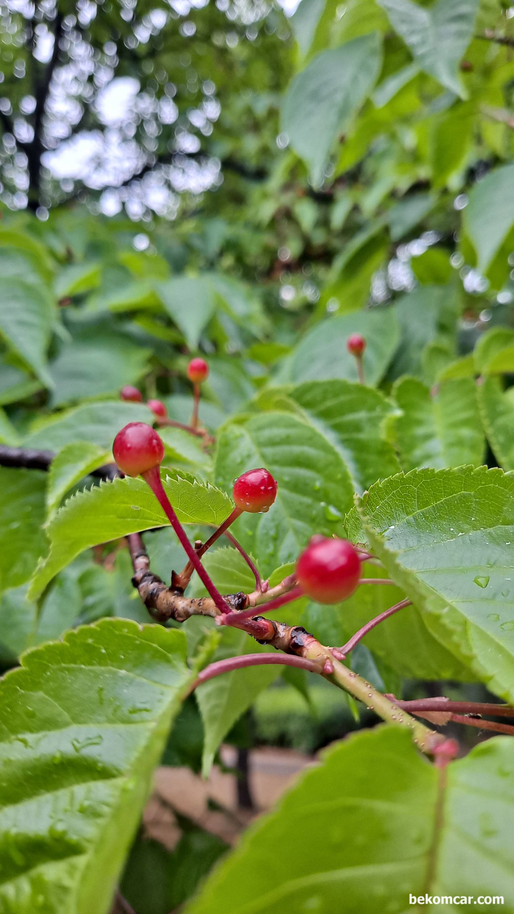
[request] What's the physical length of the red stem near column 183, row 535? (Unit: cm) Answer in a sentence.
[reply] The object referred to as the red stem near column 183, row 535 is roughly 2.5 centimetres long.
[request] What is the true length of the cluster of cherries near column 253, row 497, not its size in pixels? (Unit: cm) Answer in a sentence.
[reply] Based on the photo, the length of the cluster of cherries near column 253, row 497 is estimated at 4.4 centimetres.
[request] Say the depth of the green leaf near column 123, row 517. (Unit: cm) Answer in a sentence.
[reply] Measured from the camera, the green leaf near column 123, row 517 is 11.4 centimetres away.
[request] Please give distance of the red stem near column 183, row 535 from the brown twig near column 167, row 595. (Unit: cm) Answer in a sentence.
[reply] The distance of the red stem near column 183, row 535 from the brown twig near column 167, row 595 is about 2.1 centimetres.
